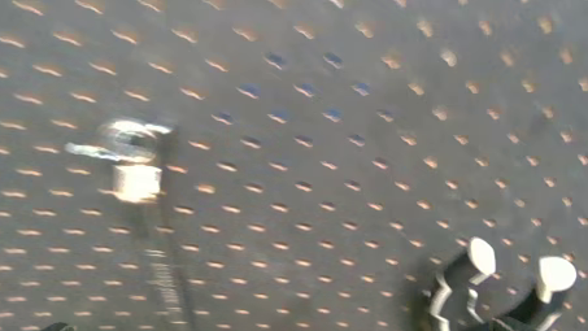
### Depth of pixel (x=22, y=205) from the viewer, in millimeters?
215 mm.

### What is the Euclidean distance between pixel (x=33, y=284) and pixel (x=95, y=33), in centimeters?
16.0 cm.

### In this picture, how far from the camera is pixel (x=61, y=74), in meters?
0.185 m.

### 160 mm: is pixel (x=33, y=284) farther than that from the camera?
Yep.

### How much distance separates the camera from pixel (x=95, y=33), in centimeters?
17.8 cm.

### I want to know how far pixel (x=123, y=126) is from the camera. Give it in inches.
7.8 in.

